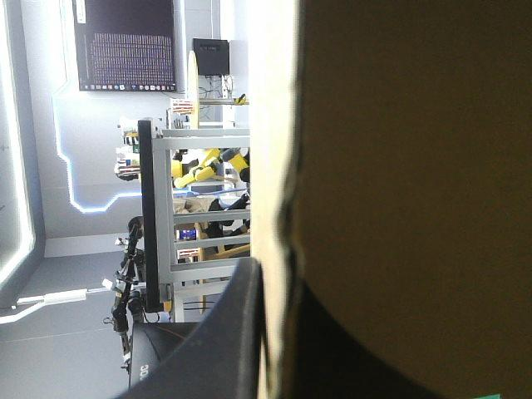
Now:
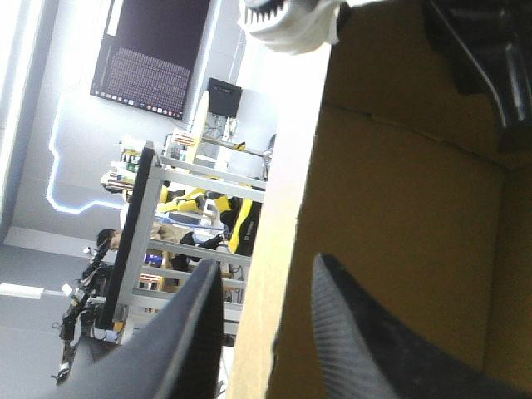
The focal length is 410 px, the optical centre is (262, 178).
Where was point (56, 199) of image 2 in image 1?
[80, 203]
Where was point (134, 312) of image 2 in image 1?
[179, 288]
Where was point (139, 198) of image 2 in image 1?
[149, 172]
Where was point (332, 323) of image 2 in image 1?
on the gripper
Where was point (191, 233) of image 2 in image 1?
[217, 200]
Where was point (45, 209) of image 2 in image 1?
[73, 214]
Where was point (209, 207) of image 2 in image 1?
[227, 171]
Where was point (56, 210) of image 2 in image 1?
[84, 213]
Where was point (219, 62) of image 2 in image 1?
[197, 20]
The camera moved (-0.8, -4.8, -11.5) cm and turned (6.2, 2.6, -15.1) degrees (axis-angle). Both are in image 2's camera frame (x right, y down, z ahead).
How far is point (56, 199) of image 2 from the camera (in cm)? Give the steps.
In image 1: (80, 203)
Lens distortion: small
Without the rotation = (80, 203) rotated by (-6.2, -2.6, 15.1) degrees = (50, 196)
Disparity in x = 50 − 56 = -6 px, too small to triangulate
Estimated depth ≈ 503.6 cm
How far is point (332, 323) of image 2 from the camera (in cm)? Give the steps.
In image 1: it moves with the camera, so can't triangulate
Estimated depth ≈ 9.2 cm
